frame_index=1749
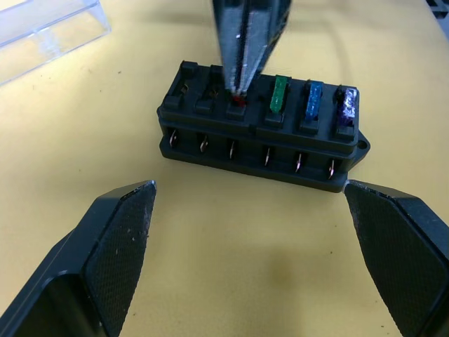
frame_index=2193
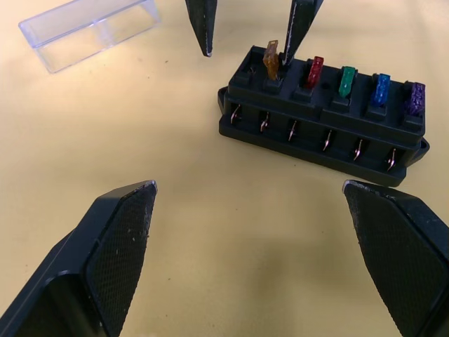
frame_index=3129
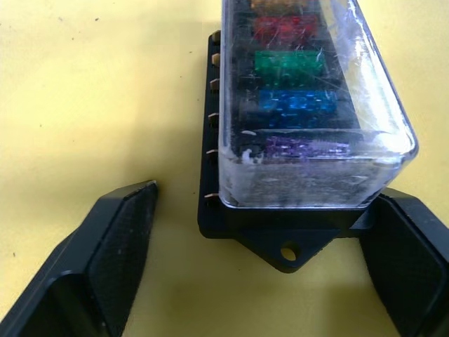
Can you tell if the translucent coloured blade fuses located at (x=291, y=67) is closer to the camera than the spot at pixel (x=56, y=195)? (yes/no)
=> yes
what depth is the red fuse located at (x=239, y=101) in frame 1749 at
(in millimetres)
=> about 127 mm
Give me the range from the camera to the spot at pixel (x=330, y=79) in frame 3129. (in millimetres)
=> about 72 mm
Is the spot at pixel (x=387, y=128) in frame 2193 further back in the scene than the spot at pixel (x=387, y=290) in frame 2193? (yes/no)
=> yes
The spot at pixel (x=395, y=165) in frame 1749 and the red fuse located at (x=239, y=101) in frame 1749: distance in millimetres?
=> about 88 mm
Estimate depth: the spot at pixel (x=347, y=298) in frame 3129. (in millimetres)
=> about 84 mm
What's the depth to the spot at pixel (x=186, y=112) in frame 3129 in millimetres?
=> about 118 mm
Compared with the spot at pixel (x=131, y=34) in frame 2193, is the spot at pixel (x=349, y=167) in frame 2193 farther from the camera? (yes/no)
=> no
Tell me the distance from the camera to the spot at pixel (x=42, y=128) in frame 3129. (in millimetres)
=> about 116 mm
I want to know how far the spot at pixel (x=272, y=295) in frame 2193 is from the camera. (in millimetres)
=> about 111 mm
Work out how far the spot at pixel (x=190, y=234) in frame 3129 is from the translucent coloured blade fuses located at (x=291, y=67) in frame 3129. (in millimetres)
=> about 61 mm
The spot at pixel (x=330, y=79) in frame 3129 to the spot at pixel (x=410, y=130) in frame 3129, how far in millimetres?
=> about 23 mm
